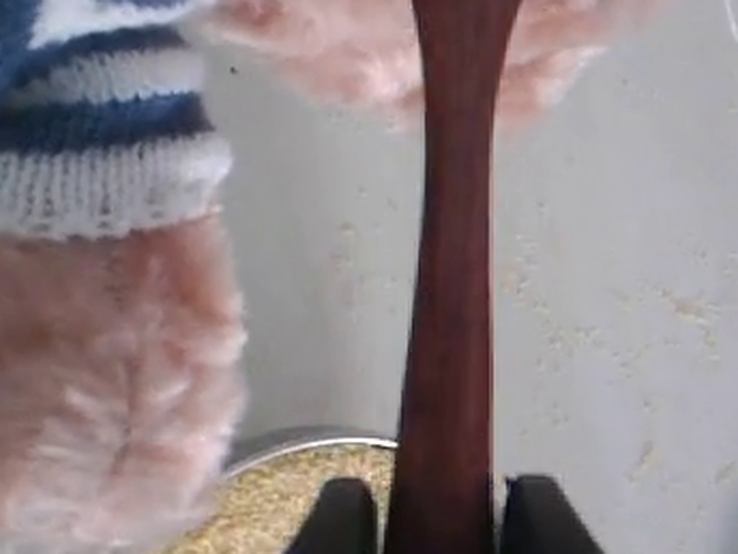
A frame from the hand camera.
[request] Point (528,394) from point (76,243), distance (centimetres)?
[reply] About 26 cm.
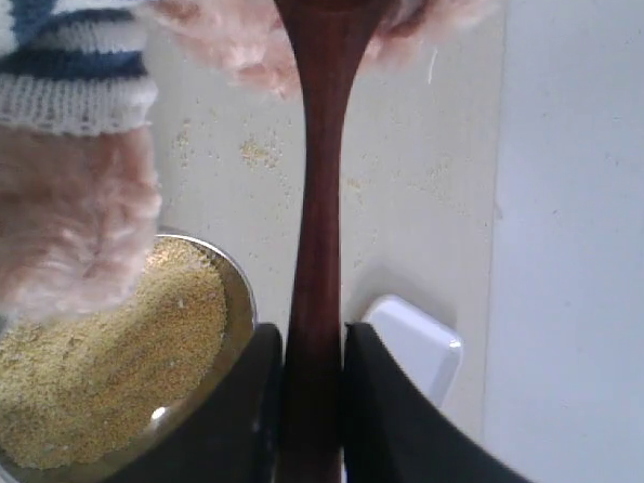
[request] Point (408,183) from point (391,237), distance (centimetres)?
[reply] About 5 cm.
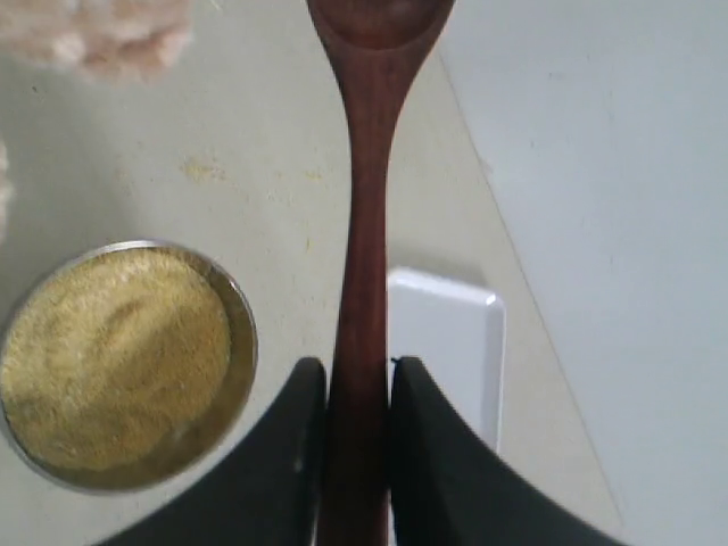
[request] Point (722,412) from point (175,523), distance (centimetres)?
[reply] About 67 cm.
